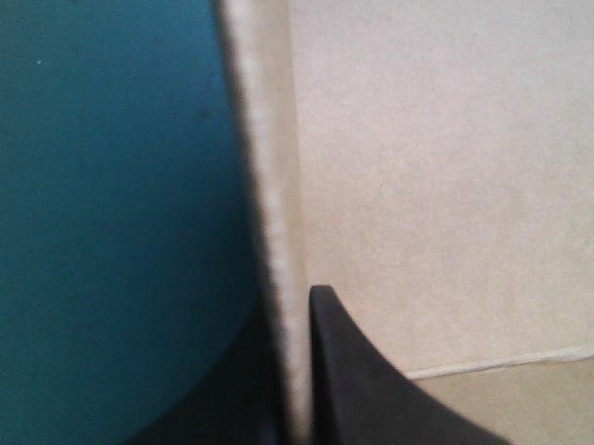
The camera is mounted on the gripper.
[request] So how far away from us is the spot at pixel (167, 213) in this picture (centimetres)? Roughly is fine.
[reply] 23 centimetres
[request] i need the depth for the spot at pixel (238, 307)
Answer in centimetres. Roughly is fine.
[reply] 23 centimetres
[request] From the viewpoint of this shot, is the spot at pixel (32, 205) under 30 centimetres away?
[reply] yep
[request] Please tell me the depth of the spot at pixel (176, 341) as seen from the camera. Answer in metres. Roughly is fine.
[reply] 0.24 metres
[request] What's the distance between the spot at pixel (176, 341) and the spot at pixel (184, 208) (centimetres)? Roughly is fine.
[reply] 7 centimetres
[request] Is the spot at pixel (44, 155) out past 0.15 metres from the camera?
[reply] yep
